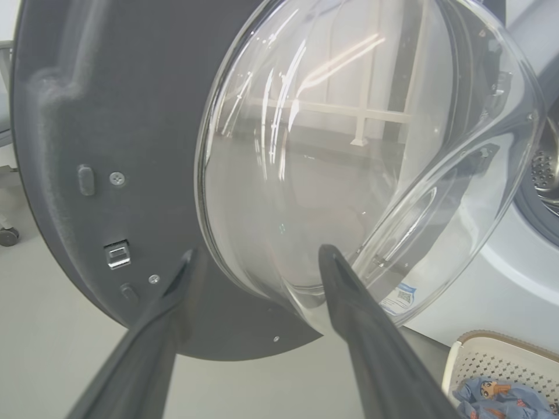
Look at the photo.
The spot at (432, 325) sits 597 mm from the camera.
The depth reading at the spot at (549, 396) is 451 mm.
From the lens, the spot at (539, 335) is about 477 mm away.
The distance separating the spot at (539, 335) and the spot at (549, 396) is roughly 98 mm.
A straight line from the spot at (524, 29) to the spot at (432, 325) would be 526 mm long.
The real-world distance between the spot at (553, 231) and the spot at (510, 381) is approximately 267 mm.
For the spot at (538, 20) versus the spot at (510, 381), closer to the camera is the spot at (538, 20).
